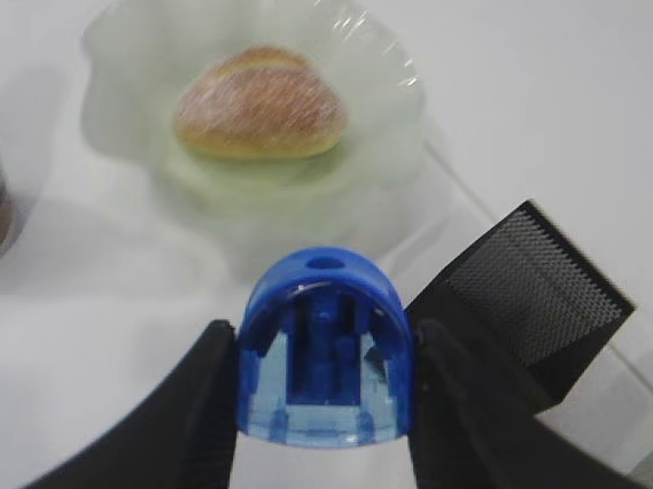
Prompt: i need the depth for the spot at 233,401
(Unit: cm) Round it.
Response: 10

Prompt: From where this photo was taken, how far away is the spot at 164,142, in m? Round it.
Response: 0.35

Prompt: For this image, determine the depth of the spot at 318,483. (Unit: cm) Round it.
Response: 29

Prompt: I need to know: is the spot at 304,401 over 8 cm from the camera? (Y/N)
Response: Y

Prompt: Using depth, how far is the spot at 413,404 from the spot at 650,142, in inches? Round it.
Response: 18

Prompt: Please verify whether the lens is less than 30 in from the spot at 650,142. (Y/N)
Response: Y

